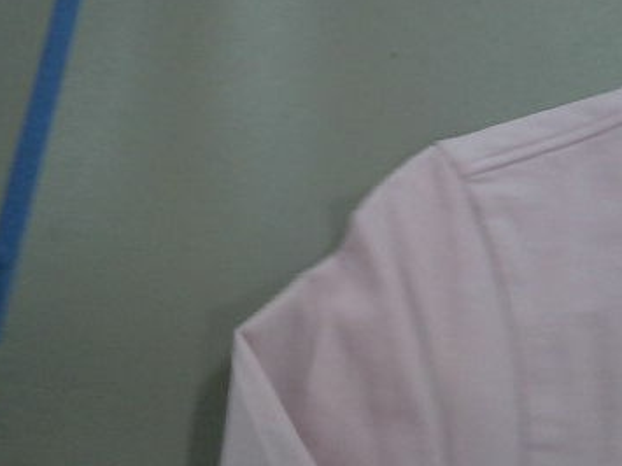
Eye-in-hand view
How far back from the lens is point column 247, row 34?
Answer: 29.4 cm.
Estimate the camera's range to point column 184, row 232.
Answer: 26.4 cm.
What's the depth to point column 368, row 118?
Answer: 28.1 cm.
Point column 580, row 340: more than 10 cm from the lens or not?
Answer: Yes.
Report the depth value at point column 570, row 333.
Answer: 25.1 cm.
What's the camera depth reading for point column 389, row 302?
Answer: 25.5 cm.
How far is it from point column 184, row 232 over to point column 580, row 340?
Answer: 12.9 cm.
